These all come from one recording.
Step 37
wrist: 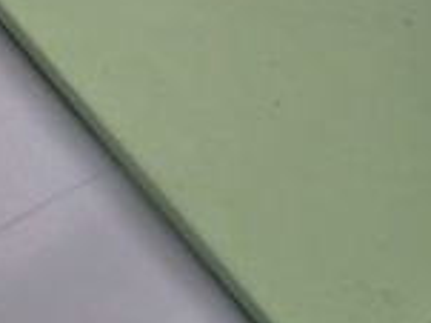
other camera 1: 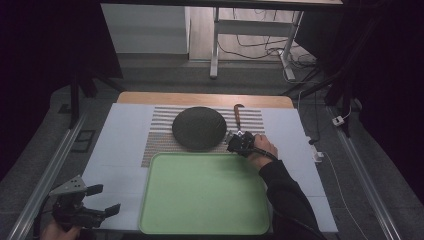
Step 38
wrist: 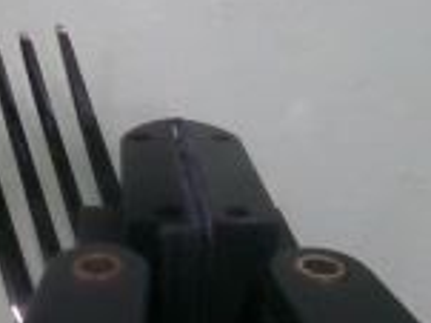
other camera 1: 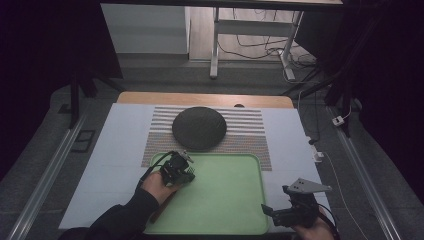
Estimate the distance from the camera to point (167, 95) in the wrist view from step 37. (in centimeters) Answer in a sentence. The depth at point (167, 95) in the wrist view from step 37 is 24.1 cm.
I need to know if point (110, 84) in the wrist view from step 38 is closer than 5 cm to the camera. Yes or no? no
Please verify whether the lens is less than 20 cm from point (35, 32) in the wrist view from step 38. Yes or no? yes
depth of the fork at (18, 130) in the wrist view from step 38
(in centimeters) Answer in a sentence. The image puts the fork at (18, 130) in the wrist view from step 38 at a depth of 10.3 cm.
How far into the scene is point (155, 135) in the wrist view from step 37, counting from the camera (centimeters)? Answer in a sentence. Point (155, 135) in the wrist view from step 37 is at a depth of 22.8 cm.
